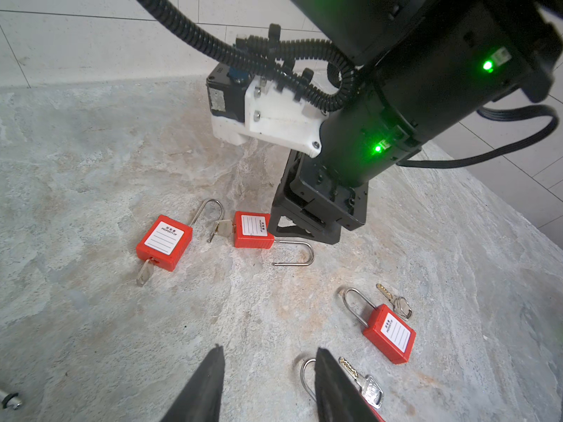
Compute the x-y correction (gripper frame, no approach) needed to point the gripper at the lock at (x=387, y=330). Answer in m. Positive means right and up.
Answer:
[0.134, -0.127]
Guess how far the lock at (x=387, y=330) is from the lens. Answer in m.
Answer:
0.260
